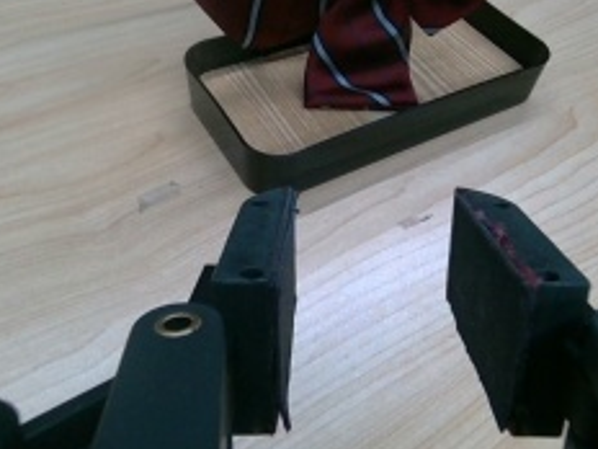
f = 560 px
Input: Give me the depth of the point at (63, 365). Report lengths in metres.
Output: 0.219 m.
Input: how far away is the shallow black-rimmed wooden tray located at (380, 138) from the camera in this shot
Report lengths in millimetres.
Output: 283 mm.
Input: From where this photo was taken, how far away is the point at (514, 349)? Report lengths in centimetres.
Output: 7.8 cm.
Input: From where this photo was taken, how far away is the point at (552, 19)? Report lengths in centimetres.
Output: 40.0 cm.
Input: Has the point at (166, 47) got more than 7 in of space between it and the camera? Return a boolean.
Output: True
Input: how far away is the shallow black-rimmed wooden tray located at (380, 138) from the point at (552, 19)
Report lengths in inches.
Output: 8.5 in.
